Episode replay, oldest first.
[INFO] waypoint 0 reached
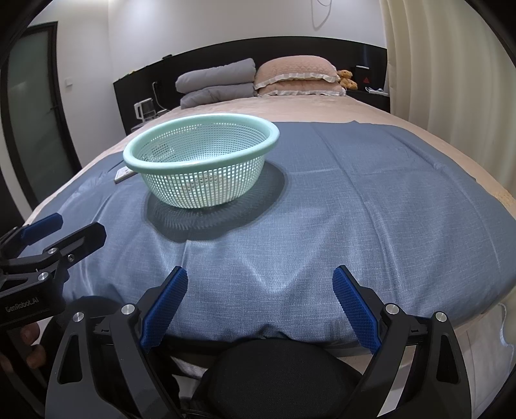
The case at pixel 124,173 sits 38.4 centimeters from the camera.
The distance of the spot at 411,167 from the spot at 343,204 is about 20.1 centimeters.
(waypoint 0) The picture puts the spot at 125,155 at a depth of 19.5 centimeters.
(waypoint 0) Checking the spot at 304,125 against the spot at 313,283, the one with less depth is the spot at 313,283.
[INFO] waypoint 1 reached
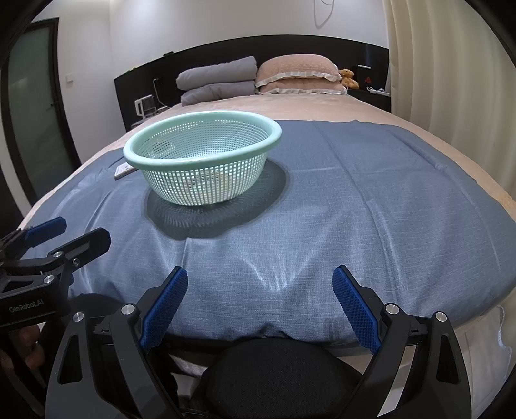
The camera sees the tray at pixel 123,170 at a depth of 37.9 centimeters.
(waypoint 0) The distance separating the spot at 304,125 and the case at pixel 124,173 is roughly 46.4 centimeters.
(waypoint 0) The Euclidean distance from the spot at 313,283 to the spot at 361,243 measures 6.7 centimeters.
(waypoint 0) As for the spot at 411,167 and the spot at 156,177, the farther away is the spot at 411,167.
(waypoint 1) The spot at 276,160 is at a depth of 31.3 centimeters.
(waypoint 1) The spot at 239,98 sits 112.4 centimeters from the camera.
